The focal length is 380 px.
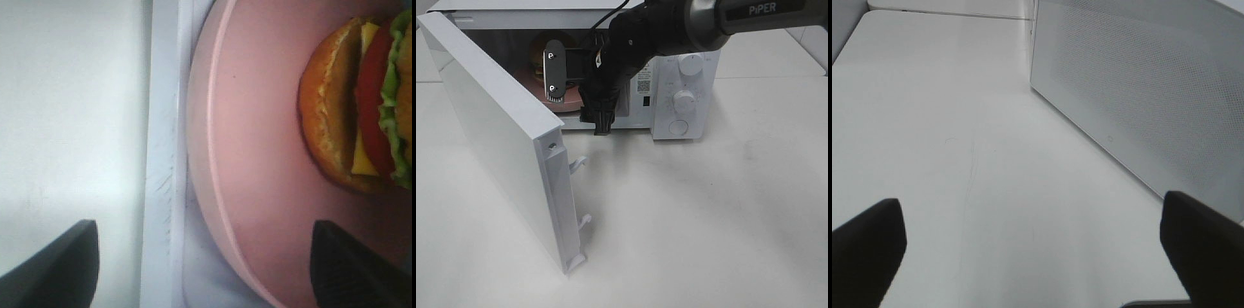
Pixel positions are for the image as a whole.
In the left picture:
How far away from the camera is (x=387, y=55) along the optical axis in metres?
0.194

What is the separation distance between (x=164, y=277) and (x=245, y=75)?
0.365 feet

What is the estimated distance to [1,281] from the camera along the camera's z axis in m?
0.080

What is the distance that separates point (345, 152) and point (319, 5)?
3.72 inches

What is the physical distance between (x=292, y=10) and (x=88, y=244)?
0.181 metres

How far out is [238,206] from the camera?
200 mm

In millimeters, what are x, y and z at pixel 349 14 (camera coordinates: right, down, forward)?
(95, -92, 249)

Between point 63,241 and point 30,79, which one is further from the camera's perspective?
point 30,79

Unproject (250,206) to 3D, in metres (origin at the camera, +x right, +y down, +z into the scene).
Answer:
(0.025, 0.028, 0.206)

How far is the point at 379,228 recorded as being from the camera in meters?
0.265

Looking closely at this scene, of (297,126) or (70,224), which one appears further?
(297,126)

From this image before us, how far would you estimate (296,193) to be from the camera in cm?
22.9

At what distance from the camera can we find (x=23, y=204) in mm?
187

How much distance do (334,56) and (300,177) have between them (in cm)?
7.5

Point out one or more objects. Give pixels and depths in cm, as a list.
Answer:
- pink plate [267, 132]: 21.3 cm
- burger [377, 110]: 19.5 cm

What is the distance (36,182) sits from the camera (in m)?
0.190

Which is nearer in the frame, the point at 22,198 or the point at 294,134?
the point at 22,198

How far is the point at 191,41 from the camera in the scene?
18.2 cm
